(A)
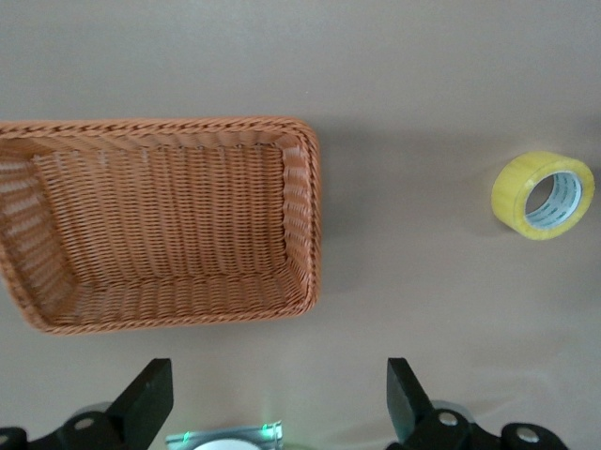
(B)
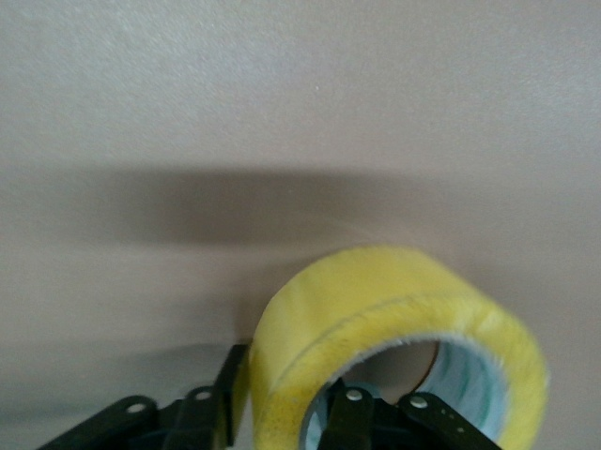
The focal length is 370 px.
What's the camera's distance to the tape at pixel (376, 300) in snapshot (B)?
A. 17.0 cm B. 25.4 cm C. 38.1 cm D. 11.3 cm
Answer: D. 11.3 cm
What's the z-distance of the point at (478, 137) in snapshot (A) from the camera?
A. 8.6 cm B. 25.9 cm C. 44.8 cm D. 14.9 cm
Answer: C. 44.8 cm
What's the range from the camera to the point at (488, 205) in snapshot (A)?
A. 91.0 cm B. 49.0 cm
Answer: B. 49.0 cm
